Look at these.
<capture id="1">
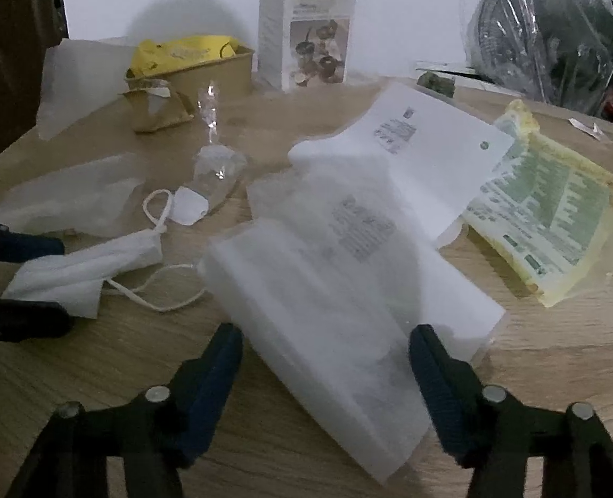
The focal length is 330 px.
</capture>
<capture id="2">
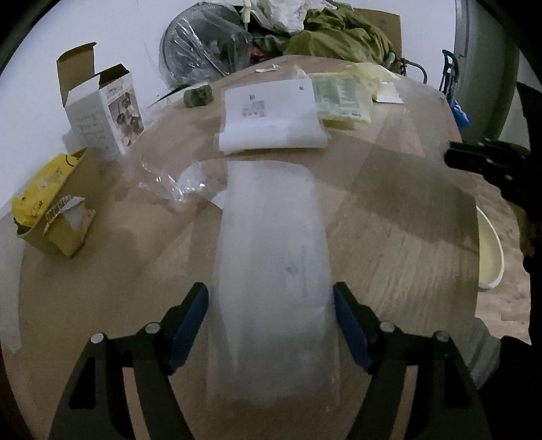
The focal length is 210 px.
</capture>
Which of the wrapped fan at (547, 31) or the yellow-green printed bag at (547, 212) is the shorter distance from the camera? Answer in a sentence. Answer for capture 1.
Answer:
That's the yellow-green printed bag.
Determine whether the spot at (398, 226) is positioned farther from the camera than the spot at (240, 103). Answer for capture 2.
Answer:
no
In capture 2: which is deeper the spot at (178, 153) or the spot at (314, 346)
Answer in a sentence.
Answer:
It would be the spot at (178, 153).
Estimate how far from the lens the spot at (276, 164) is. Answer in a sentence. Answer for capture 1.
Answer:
It's about 24.2 centimetres away.
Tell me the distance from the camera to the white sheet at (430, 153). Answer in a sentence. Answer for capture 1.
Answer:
It's about 17.9 centimetres away.
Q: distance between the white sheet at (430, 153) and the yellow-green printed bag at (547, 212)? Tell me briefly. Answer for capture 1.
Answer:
roughly 7.8 centimetres
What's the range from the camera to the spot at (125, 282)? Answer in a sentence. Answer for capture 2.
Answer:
I'd estimate 13.8 centimetres.
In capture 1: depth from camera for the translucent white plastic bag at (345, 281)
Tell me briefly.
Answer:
Looks like 12.4 centimetres.
